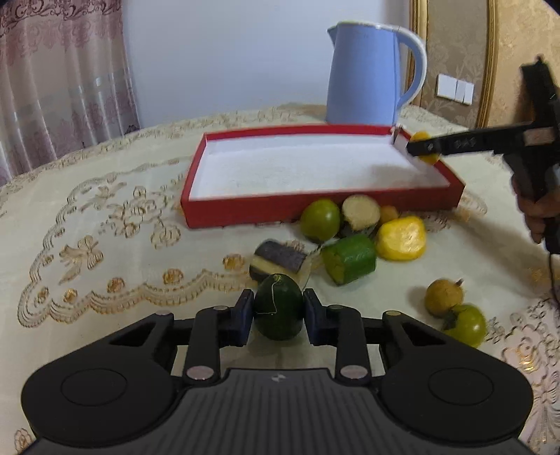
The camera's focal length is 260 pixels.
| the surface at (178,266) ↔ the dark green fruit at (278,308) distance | 4.6 inches |
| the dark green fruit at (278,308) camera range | 5.1 inches |
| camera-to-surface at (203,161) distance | 13.3 inches |
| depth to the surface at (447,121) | 24.9 inches |
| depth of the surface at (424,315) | 6.6 inches |
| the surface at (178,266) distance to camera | 8.3 inches |
